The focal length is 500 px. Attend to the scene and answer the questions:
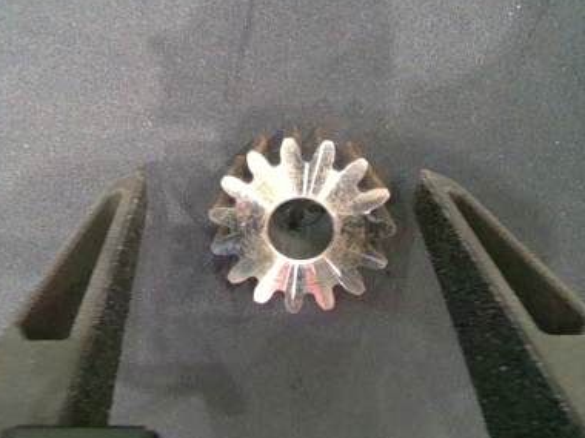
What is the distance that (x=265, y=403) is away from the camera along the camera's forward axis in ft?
0.51

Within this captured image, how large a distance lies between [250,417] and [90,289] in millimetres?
95

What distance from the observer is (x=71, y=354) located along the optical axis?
69 mm

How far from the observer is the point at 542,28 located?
0.12 metres

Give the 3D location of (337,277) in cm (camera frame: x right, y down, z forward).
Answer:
(1.0, 1.3, 11.8)

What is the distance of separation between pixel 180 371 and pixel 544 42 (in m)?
0.13

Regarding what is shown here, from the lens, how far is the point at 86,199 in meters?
0.14

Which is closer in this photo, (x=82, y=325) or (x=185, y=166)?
(x=82, y=325)

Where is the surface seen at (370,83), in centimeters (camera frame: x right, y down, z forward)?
(1.9, -3.4, 12.6)

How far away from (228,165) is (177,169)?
0.01 meters

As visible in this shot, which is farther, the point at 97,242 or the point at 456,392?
the point at 456,392

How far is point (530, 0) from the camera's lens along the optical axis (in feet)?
0.40

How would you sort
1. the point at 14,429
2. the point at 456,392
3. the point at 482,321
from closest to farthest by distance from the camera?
the point at 14,429 < the point at 482,321 < the point at 456,392

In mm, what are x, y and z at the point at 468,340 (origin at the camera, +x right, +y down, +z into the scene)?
(32, 22, 97)

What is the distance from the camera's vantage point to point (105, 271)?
0.08 m

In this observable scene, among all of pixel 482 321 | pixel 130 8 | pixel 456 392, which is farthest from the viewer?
pixel 456 392

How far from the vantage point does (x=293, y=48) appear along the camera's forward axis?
124mm

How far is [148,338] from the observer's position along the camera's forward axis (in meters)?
0.15

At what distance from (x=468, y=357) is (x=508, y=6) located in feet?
0.27

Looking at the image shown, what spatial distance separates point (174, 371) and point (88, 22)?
0.342 feet

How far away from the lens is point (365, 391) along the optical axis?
0.15m

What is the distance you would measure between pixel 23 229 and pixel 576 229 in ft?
0.50
